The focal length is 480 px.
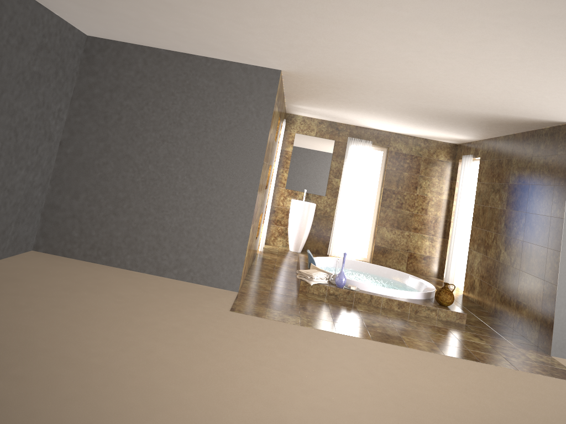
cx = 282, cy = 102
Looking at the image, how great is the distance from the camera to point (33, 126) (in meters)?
4.86

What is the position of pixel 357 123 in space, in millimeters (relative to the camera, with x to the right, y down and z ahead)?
(1392, 407, 8945)

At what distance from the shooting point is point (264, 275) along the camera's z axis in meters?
6.24

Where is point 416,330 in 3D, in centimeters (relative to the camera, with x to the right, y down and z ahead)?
(139, 239, 498)

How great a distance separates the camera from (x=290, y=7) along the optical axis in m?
3.40

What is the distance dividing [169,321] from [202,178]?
5.72 feet

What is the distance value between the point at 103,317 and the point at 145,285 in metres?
1.10

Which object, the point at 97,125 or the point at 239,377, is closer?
the point at 239,377

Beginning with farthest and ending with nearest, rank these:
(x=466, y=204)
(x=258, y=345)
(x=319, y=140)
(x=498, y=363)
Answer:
1. (x=319, y=140)
2. (x=466, y=204)
3. (x=498, y=363)
4. (x=258, y=345)

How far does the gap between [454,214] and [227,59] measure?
534 cm

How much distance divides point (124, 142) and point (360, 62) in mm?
2817

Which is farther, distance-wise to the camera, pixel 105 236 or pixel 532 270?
pixel 532 270

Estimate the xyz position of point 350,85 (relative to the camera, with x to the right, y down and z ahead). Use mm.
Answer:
(803, -195, 5663)

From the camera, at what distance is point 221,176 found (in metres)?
5.35

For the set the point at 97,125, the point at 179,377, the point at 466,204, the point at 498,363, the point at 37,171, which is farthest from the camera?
the point at 466,204

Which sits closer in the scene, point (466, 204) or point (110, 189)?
point (110, 189)

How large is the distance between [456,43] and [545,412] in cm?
277

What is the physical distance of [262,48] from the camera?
15.4 ft

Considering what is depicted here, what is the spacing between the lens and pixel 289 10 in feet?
11.4

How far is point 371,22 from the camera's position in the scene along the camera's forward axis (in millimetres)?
3386

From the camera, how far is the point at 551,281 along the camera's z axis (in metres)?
5.23

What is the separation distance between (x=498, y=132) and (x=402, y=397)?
183 inches

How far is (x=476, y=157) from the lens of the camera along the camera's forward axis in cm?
809
